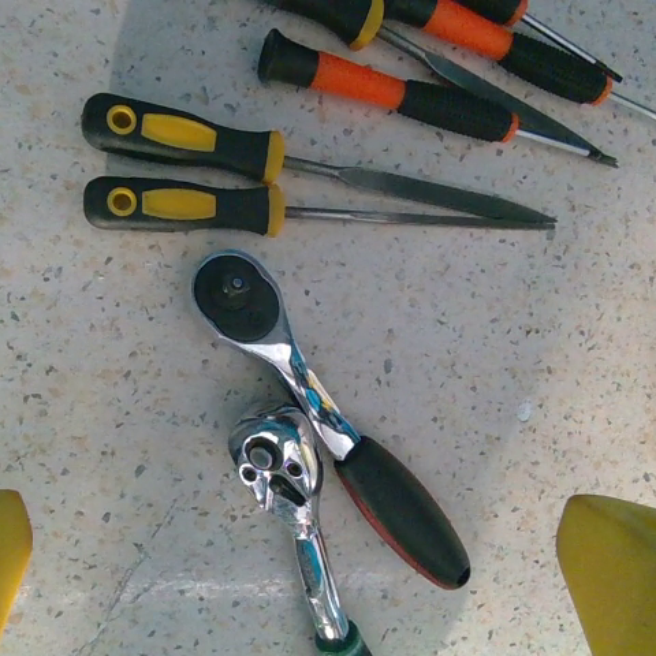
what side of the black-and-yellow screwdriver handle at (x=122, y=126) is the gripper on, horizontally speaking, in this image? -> Right
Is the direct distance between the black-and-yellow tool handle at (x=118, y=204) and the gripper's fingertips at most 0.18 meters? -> Yes
